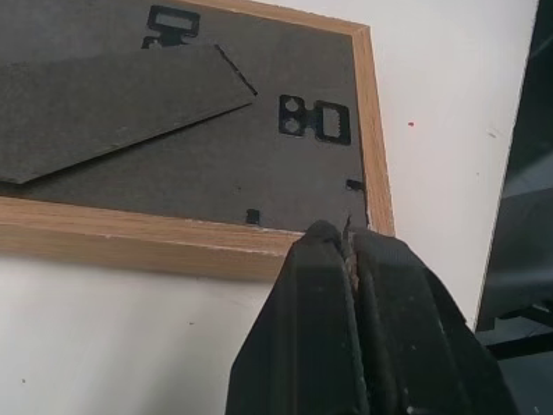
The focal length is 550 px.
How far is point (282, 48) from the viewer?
215mm

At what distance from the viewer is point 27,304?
161 millimetres

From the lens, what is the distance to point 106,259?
0.17m

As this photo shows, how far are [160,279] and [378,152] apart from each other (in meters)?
0.09

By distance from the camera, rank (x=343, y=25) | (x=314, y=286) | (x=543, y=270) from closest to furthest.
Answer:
(x=314, y=286) < (x=343, y=25) < (x=543, y=270)

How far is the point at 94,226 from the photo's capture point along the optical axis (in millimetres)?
155

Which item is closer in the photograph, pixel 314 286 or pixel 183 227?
pixel 314 286

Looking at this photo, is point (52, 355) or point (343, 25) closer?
point (52, 355)

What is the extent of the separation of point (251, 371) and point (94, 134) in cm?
11.9

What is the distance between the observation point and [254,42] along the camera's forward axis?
21.2 centimetres

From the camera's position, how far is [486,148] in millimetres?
241

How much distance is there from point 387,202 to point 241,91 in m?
0.07

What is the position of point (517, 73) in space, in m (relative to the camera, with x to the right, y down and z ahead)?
(0.123, -0.069, 0.274)

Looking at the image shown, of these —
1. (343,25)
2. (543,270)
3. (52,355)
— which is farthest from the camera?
(543,270)

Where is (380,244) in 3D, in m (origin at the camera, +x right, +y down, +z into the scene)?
(0.016, 0.005, 0.082)

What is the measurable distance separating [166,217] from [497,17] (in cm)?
22.7

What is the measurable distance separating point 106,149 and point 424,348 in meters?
0.13

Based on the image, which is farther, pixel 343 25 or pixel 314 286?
pixel 343 25

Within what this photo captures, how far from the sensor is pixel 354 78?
216 millimetres

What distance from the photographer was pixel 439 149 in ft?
0.77

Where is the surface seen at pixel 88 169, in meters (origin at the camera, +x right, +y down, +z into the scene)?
(-0.055, -0.011, 0.164)

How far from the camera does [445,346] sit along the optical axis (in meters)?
0.07
